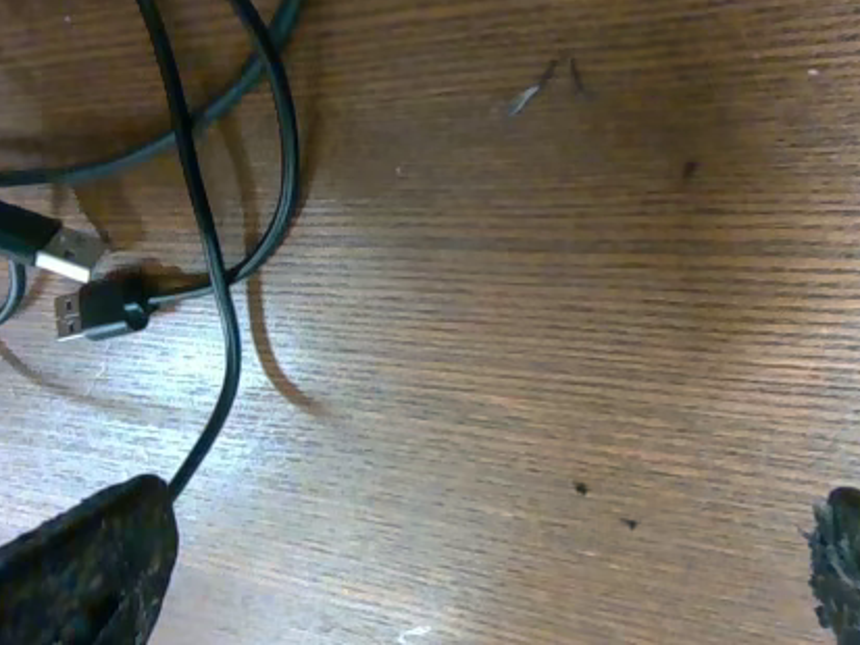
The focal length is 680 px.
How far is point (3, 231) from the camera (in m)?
0.17
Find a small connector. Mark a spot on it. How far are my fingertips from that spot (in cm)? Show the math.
Where the fingertips would meet: pixel (500, 516), depth ≈ 9.5 cm
Small connector: pixel (103, 313), depth ≈ 17.6 cm
Forward = object depth - fingertip depth = 17.6 - 9.5 = 8.1 cm
Right of the fingertips ≈ -10.5 cm
Down from the fingertips ≈ -2.3 cm
Total distance = √(forward² + right² + down²) = √(8.1² + (-10.5)² + (-2.3)²) = 13.5 cm
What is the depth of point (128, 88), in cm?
16.1
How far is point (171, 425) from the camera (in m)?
0.19
